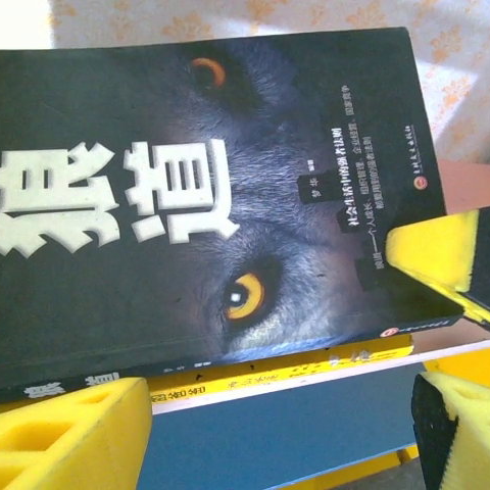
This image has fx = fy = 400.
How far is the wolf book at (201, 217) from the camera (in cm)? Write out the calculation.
Physical size ~ 13.6 cm
Endpoints: (193, 43), (209, 364)
Size in the image = sqrt((209 - 193)**2 + (364 - 43)**2) = 321 px
Depth = focal length * physical size / size in the image = 400 * 13.6 / 321 = 16.9 cm
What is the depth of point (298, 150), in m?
0.177
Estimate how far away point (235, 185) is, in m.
0.167
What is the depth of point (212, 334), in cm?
15.0
